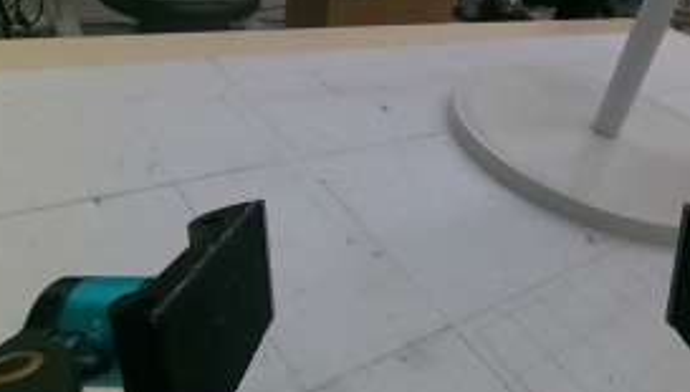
Operator: how far apart the point at (438,297) and the point at (339,41)
I need it in mm.
Robot: 304 millimetres
Operator: From where this photo was taken, how far away is the point at (628,385) (mm)?
Robot: 195 millimetres
Operator: Which one is less deep in the scene, the point at (147,69) or the point at (638,21)?
Robot: the point at (638,21)
Operator: Find the depth of the point at (339,41). I need it in mm.
Robot: 471 millimetres
